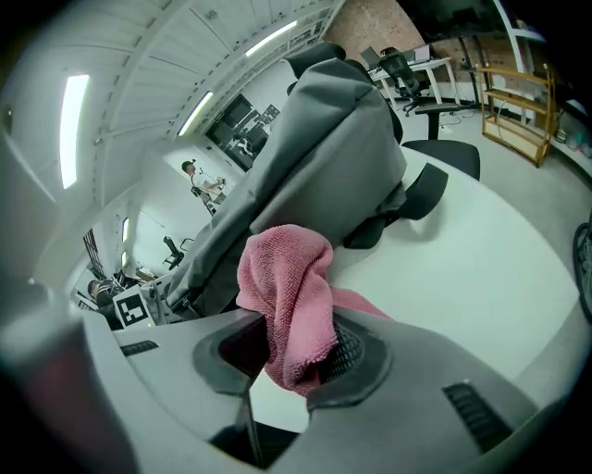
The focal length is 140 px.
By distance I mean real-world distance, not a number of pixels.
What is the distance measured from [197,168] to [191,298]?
4.069 metres

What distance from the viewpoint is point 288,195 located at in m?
0.100

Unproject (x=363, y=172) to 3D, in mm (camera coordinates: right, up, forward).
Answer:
(63, 55, 112)

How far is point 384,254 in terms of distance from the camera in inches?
4.95

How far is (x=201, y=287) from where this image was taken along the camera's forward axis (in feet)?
0.490

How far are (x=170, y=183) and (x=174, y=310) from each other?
379.1 centimetres

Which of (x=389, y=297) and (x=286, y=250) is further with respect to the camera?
(x=389, y=297)

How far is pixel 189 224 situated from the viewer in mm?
3317

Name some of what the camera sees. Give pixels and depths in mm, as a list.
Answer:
- pink cloth (287, 277): 71 mm

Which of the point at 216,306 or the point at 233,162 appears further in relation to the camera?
the point at 233,162

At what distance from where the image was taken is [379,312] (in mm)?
99

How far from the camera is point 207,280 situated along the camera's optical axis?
0.145m

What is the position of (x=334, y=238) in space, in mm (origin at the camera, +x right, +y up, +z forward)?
(44, -4, 146)

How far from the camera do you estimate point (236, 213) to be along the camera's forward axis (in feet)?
0.377

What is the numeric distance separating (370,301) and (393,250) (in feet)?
0.180

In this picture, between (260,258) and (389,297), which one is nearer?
(260,258)

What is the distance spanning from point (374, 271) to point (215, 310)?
195 millimetres

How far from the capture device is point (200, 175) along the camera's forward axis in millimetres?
2965
